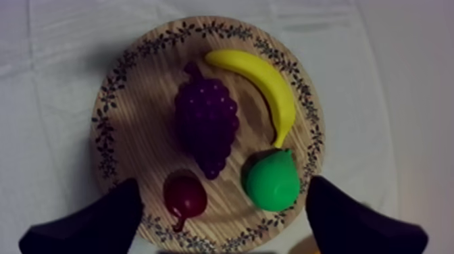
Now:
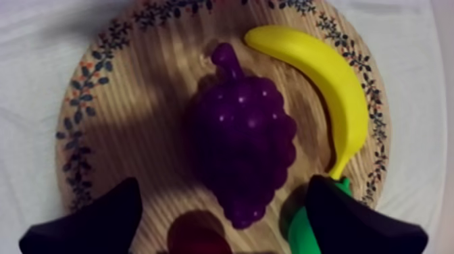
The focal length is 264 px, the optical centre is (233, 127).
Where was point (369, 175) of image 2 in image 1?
[308, 148]
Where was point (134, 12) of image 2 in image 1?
[137, 46]
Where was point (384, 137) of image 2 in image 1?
[317, 119]
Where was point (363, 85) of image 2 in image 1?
[294, 83]
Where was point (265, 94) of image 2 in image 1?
[215, 87]
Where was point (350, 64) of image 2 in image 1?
[282, 69]
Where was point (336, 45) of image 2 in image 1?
[270, 57]
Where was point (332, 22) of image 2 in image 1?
[265, 42]
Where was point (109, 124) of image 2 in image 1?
[125, 113]
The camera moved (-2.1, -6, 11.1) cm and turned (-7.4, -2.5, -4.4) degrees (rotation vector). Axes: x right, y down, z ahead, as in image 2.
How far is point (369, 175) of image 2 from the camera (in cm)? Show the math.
In image 1: (308, 148)
Lens distortion: too large to triangulate
Depth by eye ≈ 24.7 cm
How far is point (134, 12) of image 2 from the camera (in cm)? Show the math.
In image 1: (137, 46)
Lens distortion: too large to triangulate
Depth by eye ≈ 16.6 cm
